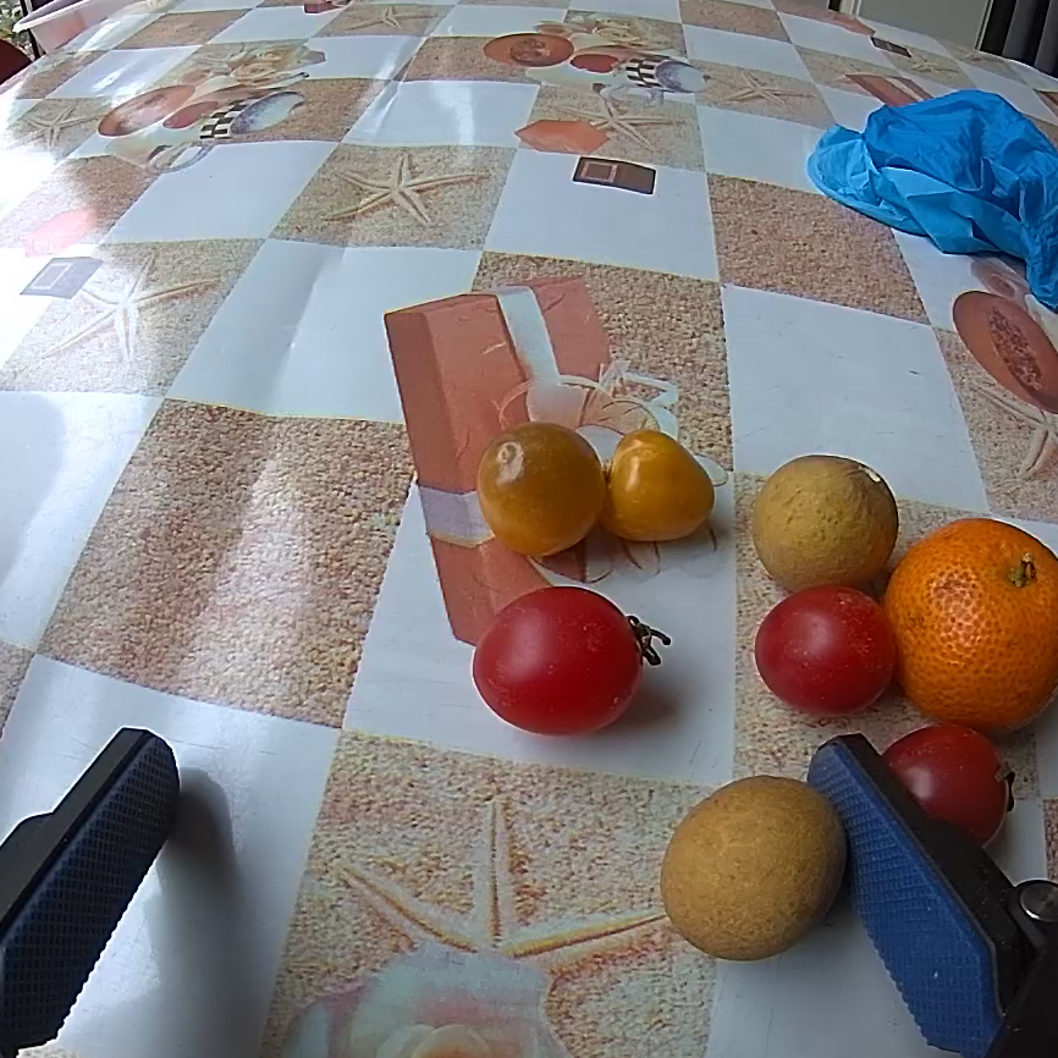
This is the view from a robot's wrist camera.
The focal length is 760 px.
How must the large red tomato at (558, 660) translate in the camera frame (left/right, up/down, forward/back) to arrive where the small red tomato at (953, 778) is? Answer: right 0.060 metres, down 0.019 metres, back 0.012 metres
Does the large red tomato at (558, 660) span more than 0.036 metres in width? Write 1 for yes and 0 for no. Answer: 0
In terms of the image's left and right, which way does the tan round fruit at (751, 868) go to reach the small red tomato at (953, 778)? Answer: right
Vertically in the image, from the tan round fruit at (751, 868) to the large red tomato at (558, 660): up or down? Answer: up
